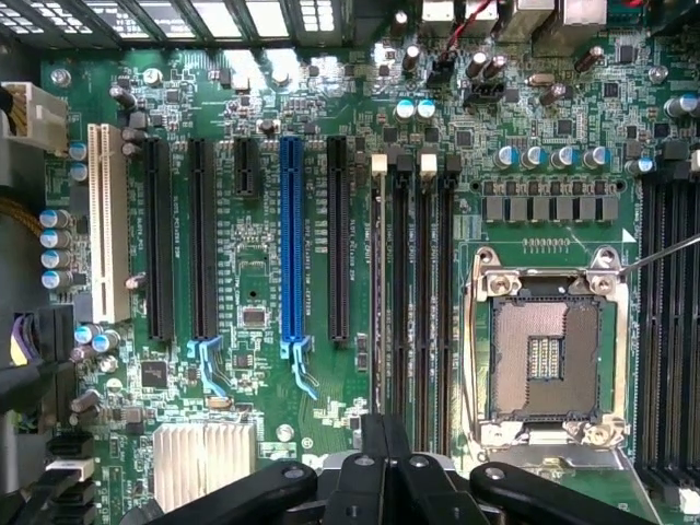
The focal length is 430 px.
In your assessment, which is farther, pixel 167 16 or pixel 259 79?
pixel 259 79

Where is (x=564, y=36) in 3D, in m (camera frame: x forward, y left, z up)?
(0.175, -0.089, 0.095)

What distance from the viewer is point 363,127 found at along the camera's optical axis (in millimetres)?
197

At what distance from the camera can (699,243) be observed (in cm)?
19.4

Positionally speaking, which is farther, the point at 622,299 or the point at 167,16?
the point at 622,299

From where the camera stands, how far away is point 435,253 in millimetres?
198

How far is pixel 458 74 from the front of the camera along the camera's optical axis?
0.20 meters

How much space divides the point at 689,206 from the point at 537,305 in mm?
82

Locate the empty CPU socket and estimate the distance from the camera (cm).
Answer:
[544,352], 19.9 cm

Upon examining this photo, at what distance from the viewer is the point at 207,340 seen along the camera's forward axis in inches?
7.57

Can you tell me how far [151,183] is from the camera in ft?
0.62

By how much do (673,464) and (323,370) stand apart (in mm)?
169

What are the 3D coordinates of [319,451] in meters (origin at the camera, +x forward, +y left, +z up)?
(0.204, 0.014, -0.087)

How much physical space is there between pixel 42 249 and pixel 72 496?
4.55 inches

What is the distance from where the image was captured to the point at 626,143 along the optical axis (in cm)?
19.4

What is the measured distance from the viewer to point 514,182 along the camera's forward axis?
0.20 metres

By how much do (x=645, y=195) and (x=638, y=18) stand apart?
79 millimetres
